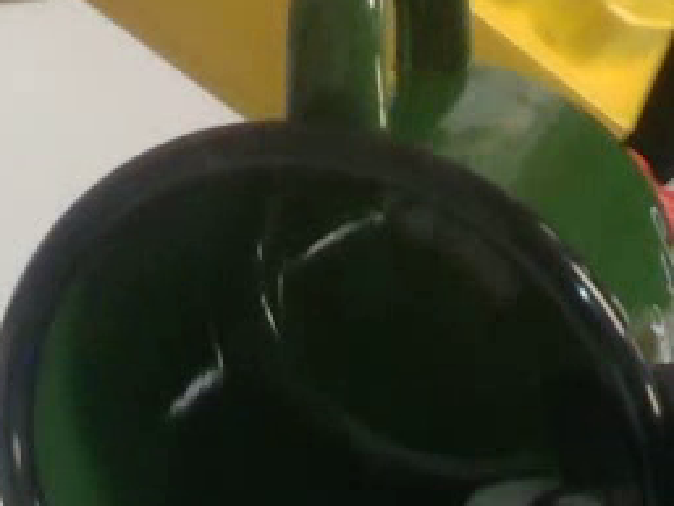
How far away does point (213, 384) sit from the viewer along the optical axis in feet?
0.746

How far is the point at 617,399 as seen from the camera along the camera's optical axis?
170 mm

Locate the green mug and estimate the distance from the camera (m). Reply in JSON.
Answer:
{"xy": [297, 410], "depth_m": 0.231}

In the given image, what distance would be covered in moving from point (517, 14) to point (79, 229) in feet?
2.321

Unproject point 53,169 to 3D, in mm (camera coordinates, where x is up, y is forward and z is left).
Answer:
(29, 541, 97)

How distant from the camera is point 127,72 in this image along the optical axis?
0.578 meters

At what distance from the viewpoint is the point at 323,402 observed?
0.761 ft

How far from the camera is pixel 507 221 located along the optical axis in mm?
169

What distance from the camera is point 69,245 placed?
0.188 m

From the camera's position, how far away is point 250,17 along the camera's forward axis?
917mm

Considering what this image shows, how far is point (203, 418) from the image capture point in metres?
0.226

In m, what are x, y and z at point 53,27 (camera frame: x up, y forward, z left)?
(0.082, 0.572, 0.102)
